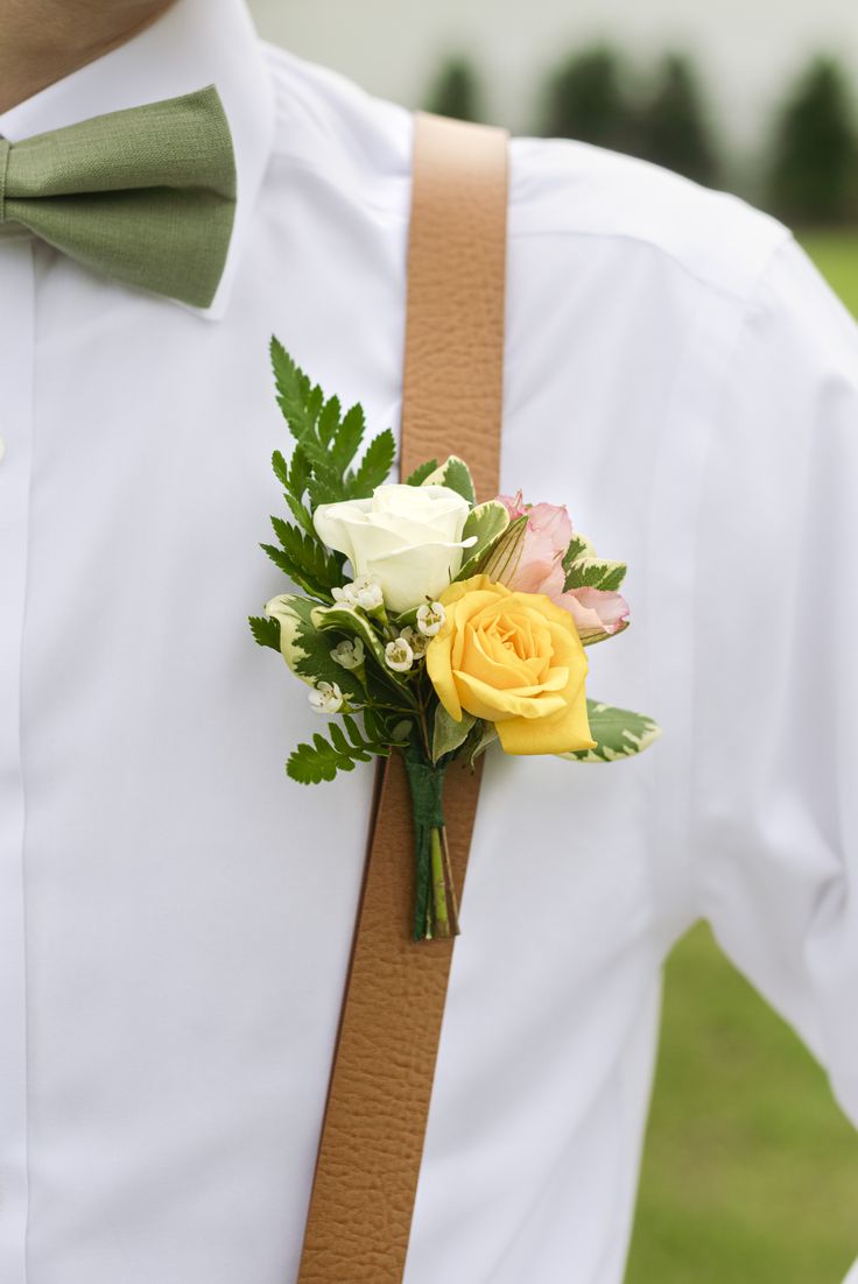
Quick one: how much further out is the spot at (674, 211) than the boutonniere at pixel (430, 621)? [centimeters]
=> 8.5cm
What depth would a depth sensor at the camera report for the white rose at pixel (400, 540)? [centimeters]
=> 54.4cm
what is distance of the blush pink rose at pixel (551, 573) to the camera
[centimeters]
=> 55.4cm
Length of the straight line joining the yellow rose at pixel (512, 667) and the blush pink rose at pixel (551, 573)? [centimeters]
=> 3.3cm
